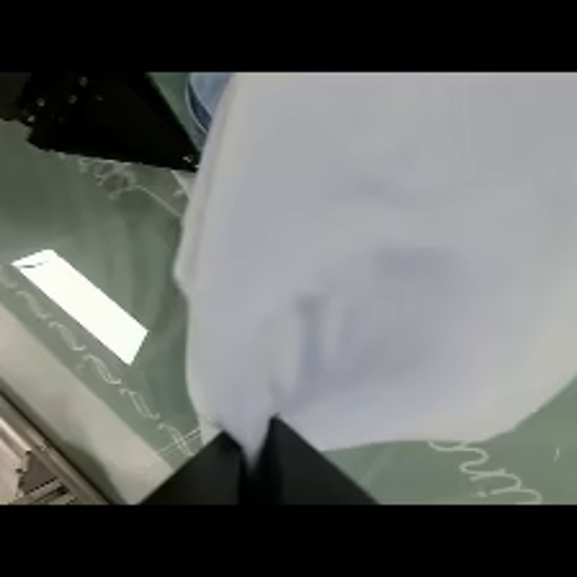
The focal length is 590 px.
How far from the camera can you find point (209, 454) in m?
0.159

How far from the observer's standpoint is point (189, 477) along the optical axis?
0.479ft

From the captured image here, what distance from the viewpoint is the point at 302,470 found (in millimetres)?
149
